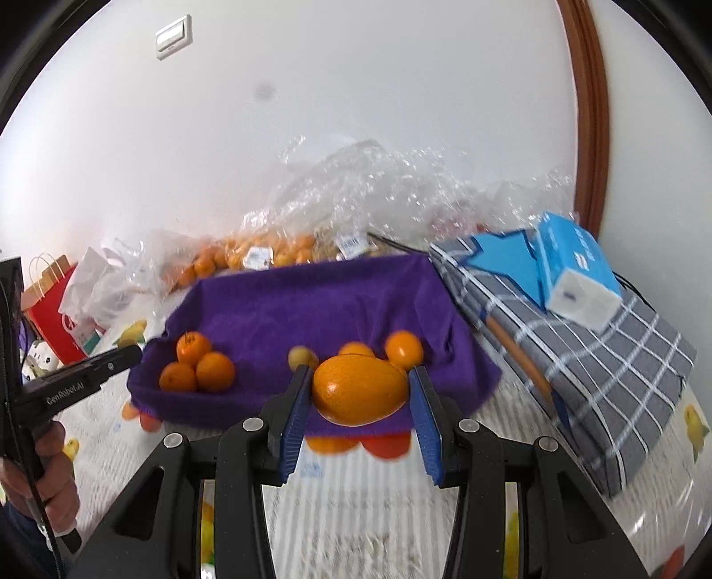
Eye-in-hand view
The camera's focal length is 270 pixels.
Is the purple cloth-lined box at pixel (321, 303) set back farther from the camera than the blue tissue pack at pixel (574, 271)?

yes

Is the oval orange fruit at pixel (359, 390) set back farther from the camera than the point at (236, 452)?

yes

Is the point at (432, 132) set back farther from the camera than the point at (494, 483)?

yes

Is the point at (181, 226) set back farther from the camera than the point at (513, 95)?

yes

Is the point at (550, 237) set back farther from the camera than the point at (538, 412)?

yes

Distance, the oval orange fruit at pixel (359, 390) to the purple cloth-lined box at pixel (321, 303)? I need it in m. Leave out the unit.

0.242

